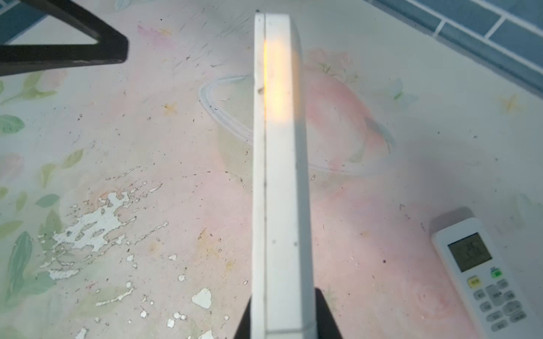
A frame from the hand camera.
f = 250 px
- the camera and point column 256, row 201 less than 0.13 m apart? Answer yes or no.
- Yes
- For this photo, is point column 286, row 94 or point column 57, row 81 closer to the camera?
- Pretty sure it's point column 286, row 94.
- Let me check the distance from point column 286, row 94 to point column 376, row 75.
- It comes to 0.330 m.
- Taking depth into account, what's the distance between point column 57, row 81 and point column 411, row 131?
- Around 0.509 m, point to point.
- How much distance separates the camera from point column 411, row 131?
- Close to 0.321 m.
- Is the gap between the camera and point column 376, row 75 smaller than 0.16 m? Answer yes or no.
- No
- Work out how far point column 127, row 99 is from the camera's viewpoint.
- I'd estimate 0.364 m.
